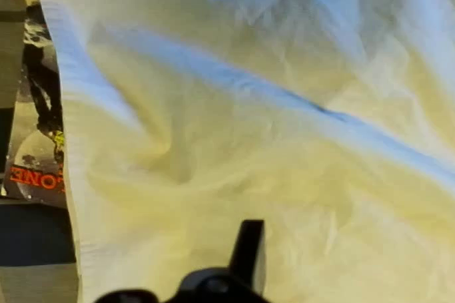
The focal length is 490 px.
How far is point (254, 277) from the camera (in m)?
0.13
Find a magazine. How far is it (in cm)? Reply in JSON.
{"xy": [34, 138], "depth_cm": 43.5}
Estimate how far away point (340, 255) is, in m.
0.43
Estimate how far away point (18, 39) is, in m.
0.44
